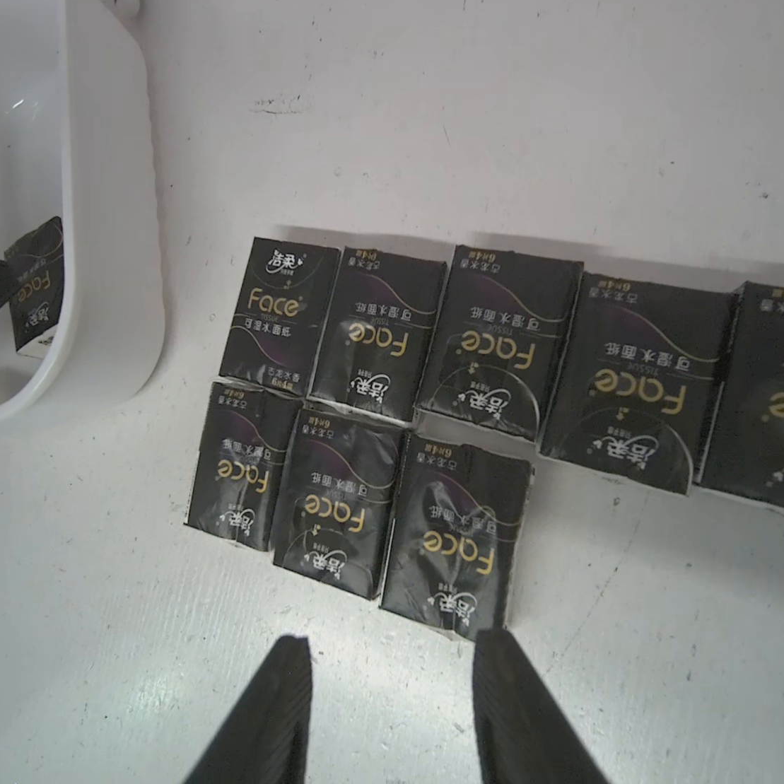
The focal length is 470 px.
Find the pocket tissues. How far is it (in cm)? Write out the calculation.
Position in the image: (491, 346)
Edges: (437, 320), (560, 352)
Apparent size = √((560 - 437)² + (352 - 320)²) = 127 px
Actual size ≈ 4.3 cm
Distance = focal length × actual size / apparent size = 470 × 4.3 / 127 = 15.9 cm
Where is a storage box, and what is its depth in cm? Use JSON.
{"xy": [110, 156], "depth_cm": 23.0}
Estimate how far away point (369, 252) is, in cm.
19.1
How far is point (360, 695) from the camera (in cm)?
19.4
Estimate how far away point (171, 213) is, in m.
0.26
